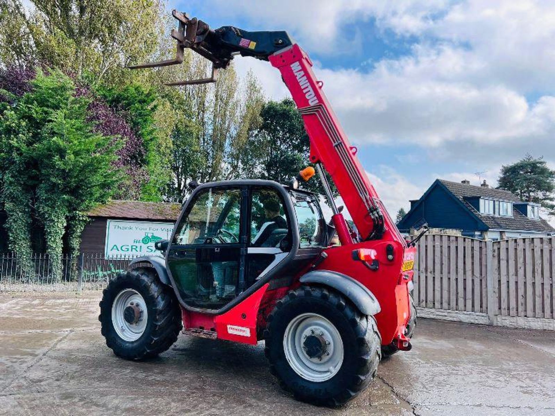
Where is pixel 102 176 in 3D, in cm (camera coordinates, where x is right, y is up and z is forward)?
(-551, 99, 1301)

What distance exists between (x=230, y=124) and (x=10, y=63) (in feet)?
42.7

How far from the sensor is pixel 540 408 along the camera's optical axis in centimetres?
372

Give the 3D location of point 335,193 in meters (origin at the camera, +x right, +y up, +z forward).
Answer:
(1.02, 0.26, 7.27)

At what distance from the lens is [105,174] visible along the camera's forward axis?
13.2 metres

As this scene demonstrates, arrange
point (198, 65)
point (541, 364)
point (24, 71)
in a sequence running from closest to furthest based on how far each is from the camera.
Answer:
point (541, 364) → point (24, 71) → point (198, 65)

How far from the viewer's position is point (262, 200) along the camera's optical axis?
4.47 metres

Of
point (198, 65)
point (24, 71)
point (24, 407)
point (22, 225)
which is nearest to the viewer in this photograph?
point (24, 407)

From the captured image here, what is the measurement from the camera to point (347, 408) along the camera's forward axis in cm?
357

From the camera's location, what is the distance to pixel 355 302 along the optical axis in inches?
140

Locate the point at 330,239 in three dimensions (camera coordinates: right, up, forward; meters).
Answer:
(0.63, -0.37, 4.88)

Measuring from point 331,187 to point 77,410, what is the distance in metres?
3.57

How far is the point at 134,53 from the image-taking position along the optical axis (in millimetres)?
18516

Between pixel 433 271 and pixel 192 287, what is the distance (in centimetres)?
547

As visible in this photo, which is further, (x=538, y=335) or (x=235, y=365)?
(x=538, y=335)

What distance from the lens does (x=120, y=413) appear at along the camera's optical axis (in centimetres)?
335

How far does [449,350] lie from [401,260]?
284 cm

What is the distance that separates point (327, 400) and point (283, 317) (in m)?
0.79

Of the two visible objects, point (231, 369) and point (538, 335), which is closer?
point (231, 369)

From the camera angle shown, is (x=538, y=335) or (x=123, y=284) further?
(x=538, y=335)

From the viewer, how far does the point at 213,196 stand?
4781 millimetres

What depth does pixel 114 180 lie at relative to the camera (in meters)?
13.4

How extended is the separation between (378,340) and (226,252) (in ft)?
5.84
